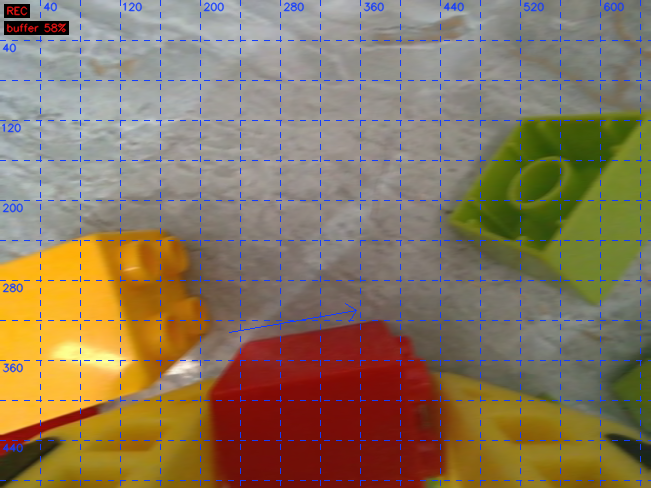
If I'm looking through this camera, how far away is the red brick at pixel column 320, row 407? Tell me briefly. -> Close to 7.5 centimetres.
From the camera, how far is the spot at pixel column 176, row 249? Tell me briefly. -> Roughly 10.0 centimetres from the viewpoint.
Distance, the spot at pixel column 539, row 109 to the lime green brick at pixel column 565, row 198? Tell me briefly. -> Roughly 3.5 centimetres in a straight line.
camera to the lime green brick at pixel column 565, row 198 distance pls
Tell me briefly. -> 7.9 centimetres from the camera.
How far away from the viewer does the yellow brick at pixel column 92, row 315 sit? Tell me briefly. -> About 7.5 centimetres.
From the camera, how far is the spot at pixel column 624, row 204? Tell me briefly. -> Somewhere near 7.6 centimetres.
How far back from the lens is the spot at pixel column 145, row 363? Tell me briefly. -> Somewhere near 7.7 centimetres.
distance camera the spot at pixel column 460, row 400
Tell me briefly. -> Somewhere near 7.6 centimetres.
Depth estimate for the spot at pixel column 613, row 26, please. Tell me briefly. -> Maybe 10.1 centimetres.
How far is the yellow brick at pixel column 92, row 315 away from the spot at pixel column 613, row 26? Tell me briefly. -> Straight line: 13.9 centimetres.
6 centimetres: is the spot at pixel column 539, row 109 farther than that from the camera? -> Yes
